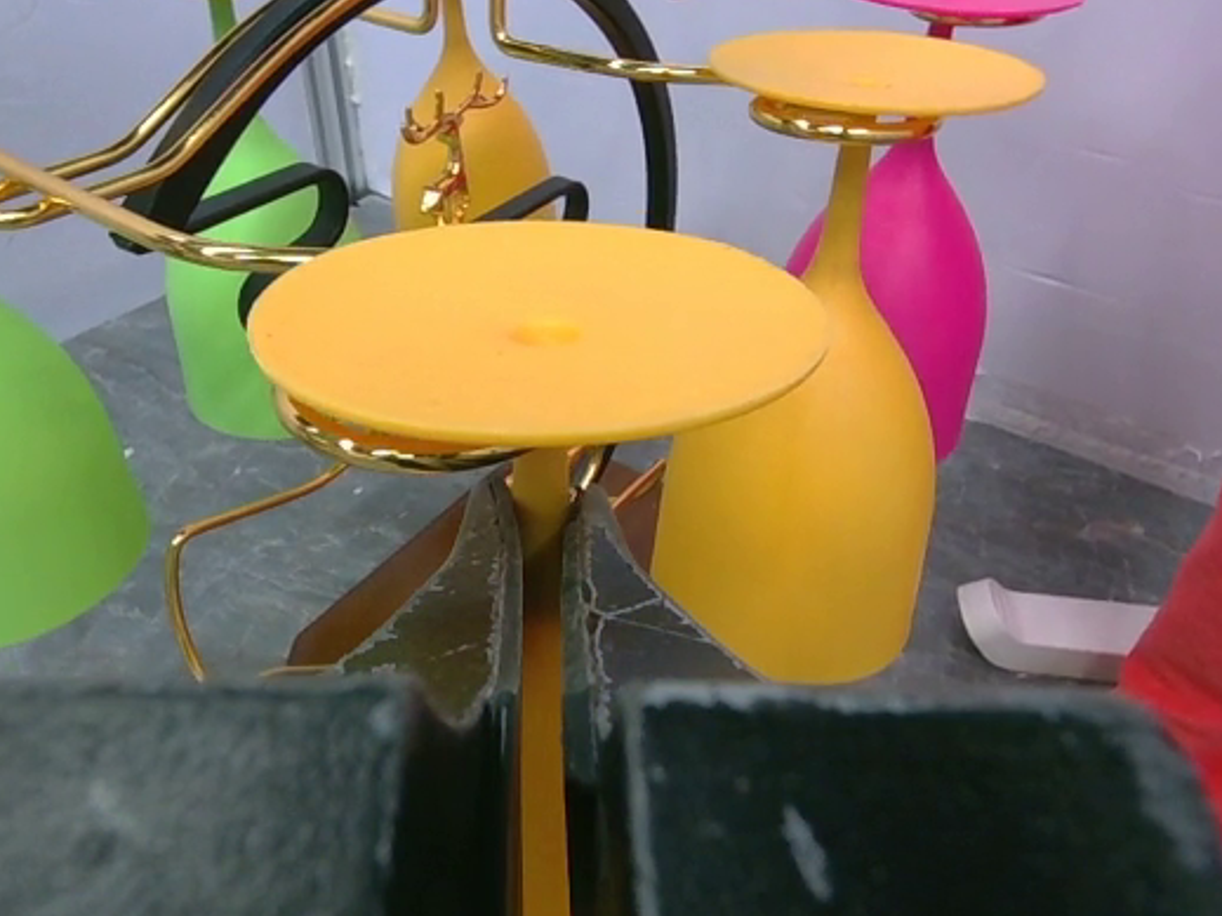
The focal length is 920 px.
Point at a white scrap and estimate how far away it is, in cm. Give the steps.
Pixel: (1044, 627)
Edges: (1045, 673), (1057, 597)
Size in the image = sqrt((1057 - 1045)^2 + (673 - 597)^2) = 77 px
Real size ≈ 3.4 cm
Distance = focal length * real size / size in the image = 920 * 3.4 / 77 = 40.6 cm
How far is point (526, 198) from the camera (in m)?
0.31
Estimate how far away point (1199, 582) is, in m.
0.29
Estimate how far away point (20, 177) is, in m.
0.17
